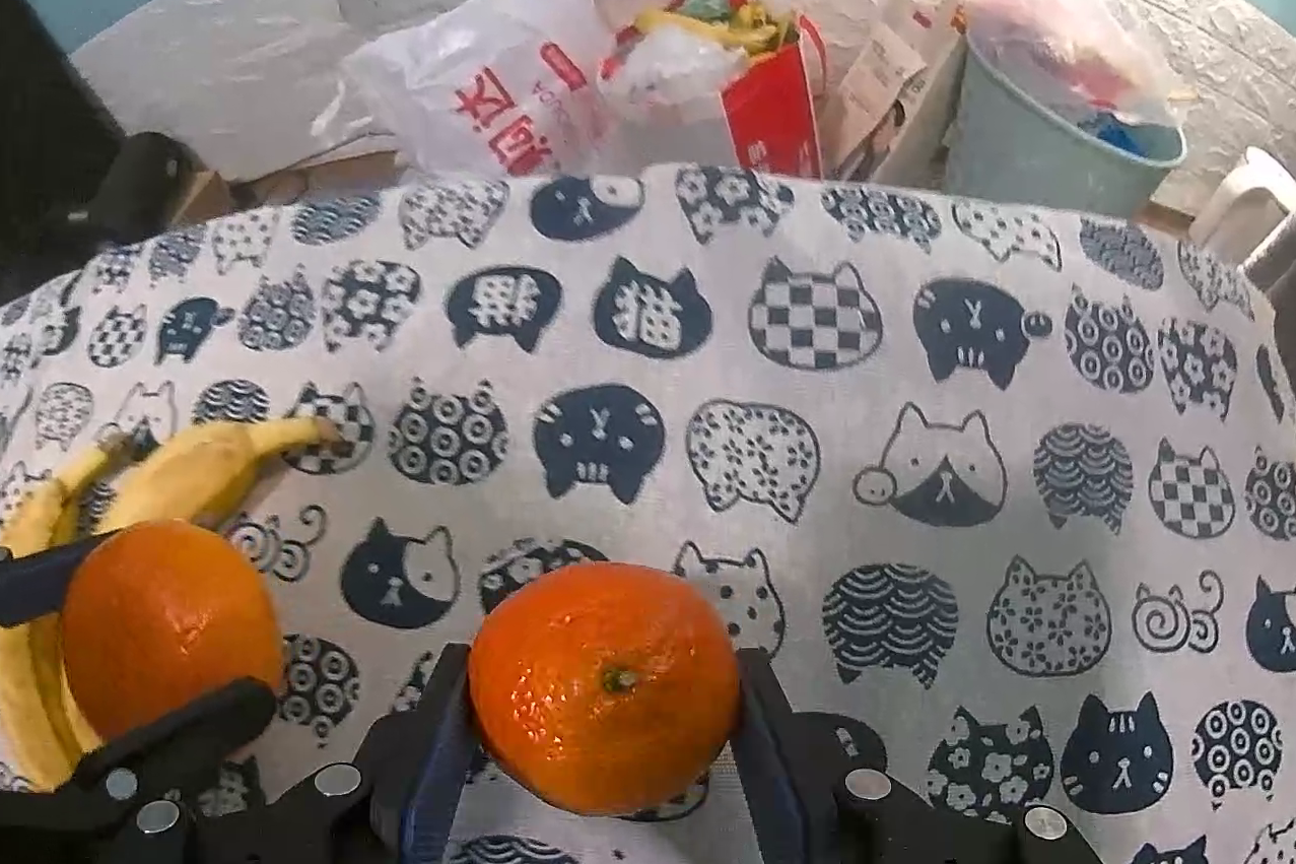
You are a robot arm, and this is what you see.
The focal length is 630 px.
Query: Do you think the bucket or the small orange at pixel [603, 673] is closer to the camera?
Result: the small orange
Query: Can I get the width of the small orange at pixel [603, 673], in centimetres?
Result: about 4.3cm
